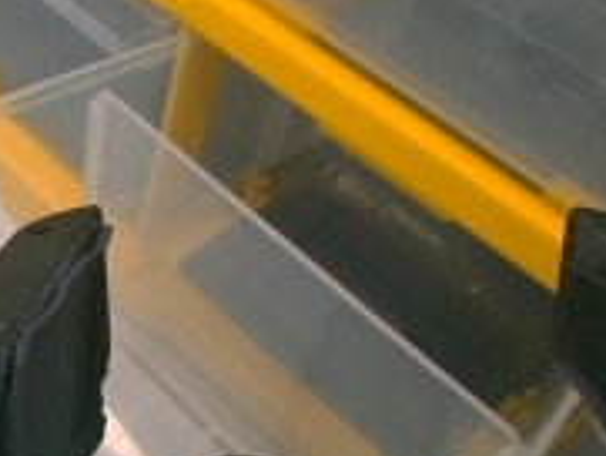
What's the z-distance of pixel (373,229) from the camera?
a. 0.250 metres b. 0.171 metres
b
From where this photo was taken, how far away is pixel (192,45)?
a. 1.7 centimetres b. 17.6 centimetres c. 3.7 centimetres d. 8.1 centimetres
b
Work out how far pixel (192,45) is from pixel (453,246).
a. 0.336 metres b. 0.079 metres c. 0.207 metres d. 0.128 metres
b
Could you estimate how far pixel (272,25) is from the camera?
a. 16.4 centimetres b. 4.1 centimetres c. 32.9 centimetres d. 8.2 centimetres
a
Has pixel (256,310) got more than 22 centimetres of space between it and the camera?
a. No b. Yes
a
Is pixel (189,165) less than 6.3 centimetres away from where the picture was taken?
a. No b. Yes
a
